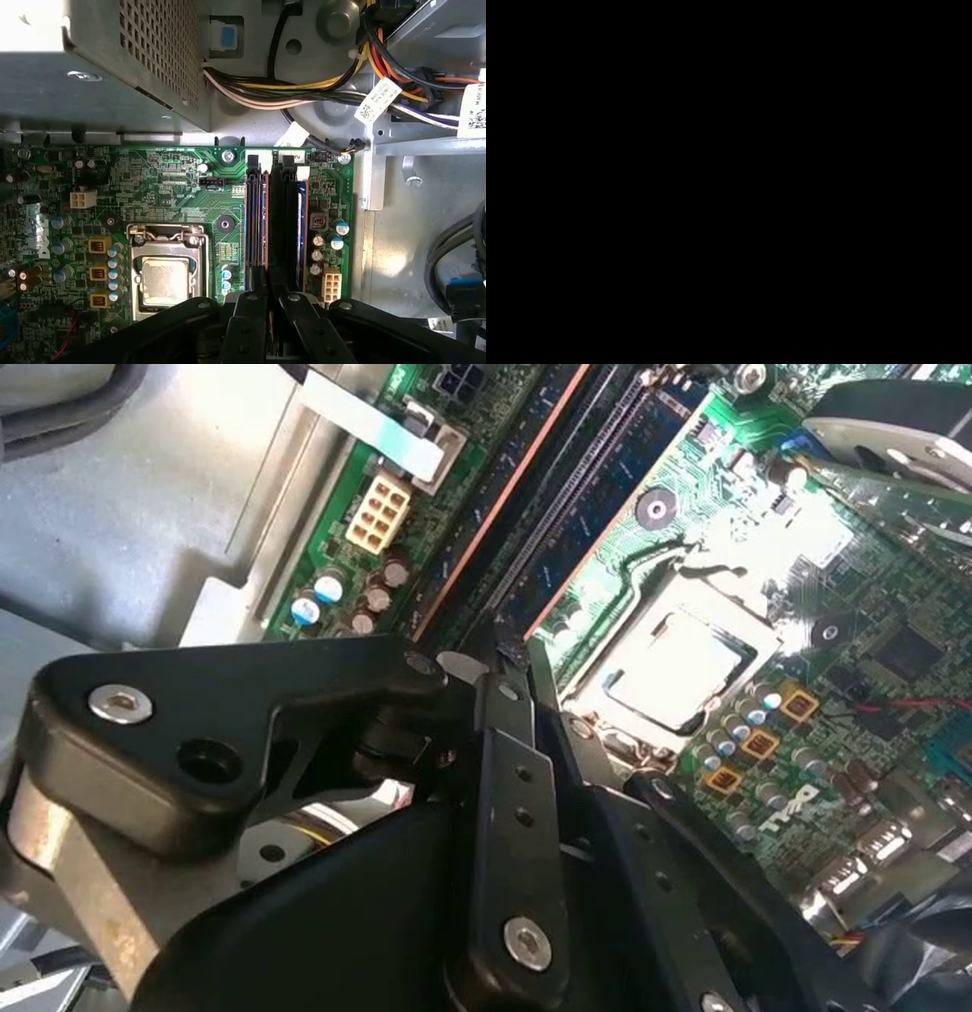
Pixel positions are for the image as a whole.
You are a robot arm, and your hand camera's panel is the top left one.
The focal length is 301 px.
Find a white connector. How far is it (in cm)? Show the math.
Location: (331, 281)
Edge pixels: (321, 285), (341, 285)
Size in pixels = 341 − 321 = 20 px
True size ≈ 1.2 cm
Depth = focal length × true size ÷ size in pixels = 301 × 1.2 ÷ 20 = 18.1 cm
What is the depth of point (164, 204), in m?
0.192
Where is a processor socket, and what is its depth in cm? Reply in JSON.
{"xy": [167, 277], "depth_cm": 19.2}
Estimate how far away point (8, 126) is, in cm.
17.0
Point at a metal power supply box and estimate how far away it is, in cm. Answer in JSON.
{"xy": [113, 60], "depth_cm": 6.0}
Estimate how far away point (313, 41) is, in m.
0.190
